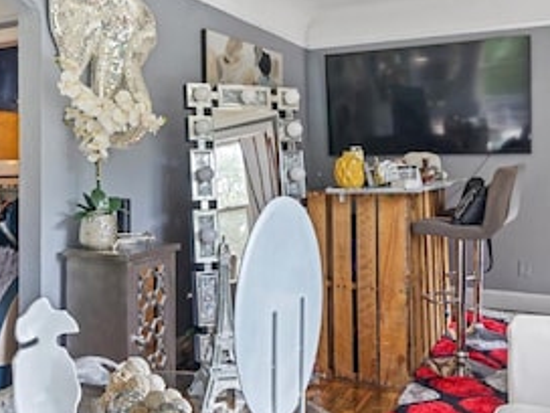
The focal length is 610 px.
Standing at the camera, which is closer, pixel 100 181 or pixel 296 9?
pixel 100 181

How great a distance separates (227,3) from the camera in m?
4.12

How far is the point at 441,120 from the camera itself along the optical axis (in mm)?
5133

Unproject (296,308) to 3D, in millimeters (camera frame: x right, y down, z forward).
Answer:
(39, 225, 1377)

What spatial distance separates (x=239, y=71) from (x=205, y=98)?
102cm

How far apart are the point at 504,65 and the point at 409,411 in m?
3.06

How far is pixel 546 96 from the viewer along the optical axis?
4.94 m

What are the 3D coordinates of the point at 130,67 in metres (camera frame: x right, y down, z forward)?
(-0.73, -0.69, 2.94)

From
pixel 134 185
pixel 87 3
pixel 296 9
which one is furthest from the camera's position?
pixel 296 9

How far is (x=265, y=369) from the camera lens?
1.31m

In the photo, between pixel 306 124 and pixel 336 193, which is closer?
pixel 336 193

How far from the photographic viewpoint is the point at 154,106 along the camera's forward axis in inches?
134

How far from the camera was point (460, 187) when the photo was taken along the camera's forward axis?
517 centimetres

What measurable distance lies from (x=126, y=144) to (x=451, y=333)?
8.71 ft

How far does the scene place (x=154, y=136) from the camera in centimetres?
344

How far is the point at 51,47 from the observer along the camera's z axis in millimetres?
2556

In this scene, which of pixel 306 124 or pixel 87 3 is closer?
pixel 87 3

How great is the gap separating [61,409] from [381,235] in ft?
7.97

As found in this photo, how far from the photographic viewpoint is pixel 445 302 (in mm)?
3805

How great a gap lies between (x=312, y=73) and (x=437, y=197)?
1929mm

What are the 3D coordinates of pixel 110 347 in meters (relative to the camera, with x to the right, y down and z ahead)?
(-0.74, 0.62, 2.63)

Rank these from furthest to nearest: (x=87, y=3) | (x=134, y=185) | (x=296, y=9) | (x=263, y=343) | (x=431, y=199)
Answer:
(x=296, y=9) > (x=431, y=199) > (x=134, y=185) > (x=87, y=3) > (x=263, y=343)

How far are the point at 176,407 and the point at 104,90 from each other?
184cm
